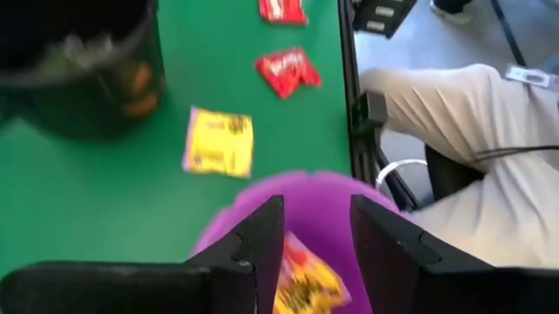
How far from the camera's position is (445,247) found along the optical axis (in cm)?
6.3

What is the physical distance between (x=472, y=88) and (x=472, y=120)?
7.8 centimetres

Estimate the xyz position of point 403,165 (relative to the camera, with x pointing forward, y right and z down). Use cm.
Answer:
(129.0, 55.7, 2.6)

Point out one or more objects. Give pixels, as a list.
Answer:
- yellow candy (305, 281)

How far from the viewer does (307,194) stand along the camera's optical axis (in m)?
0.211

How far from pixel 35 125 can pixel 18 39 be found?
8.2 centimetres

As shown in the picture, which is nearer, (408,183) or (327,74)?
(327,74)

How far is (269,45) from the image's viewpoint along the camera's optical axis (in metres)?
0.419

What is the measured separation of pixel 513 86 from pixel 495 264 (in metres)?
0.400

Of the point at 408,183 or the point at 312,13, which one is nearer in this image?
the point at 312,13

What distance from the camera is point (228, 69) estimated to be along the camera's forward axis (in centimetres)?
38.7

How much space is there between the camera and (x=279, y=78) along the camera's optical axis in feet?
1.271

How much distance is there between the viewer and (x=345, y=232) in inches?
9.35

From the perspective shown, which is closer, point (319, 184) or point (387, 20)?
point (319, 184)

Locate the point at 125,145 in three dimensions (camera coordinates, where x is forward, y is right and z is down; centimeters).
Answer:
(31.6, -17.6, -1.6)

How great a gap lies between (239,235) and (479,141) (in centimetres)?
71.4

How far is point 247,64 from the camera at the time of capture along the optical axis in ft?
1.299

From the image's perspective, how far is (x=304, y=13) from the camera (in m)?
0.461
